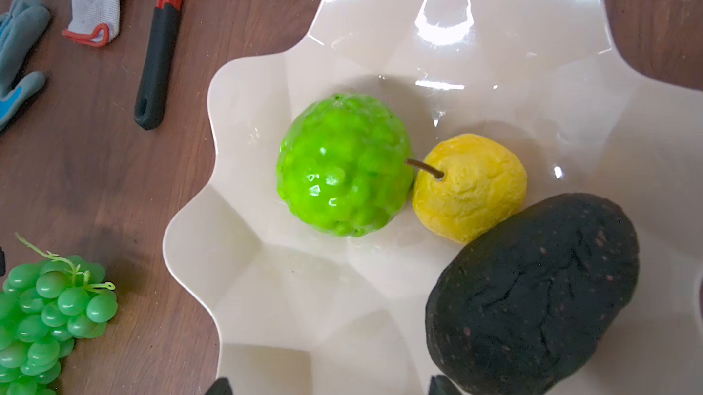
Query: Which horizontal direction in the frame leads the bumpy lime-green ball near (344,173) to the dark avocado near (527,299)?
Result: right
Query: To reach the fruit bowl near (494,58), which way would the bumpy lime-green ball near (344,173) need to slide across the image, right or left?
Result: right
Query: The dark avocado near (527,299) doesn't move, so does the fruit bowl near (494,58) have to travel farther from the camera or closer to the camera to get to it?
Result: closer
